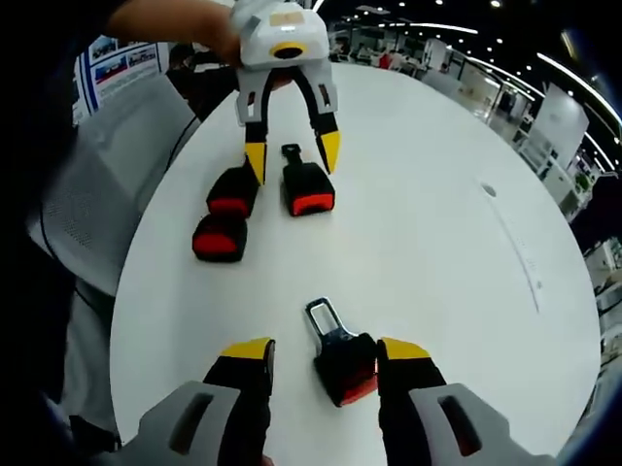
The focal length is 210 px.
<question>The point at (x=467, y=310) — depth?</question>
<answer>179 millimeters.</answer>
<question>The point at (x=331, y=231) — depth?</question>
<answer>227 millimeters.</answer>
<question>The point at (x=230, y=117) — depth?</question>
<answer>402 millimeters.</answer>
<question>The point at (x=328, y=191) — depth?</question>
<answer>216 millimeters.</answer>
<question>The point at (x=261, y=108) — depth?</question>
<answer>172 millimeters.</answer>
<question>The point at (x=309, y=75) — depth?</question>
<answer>163 millimeters.</answer>
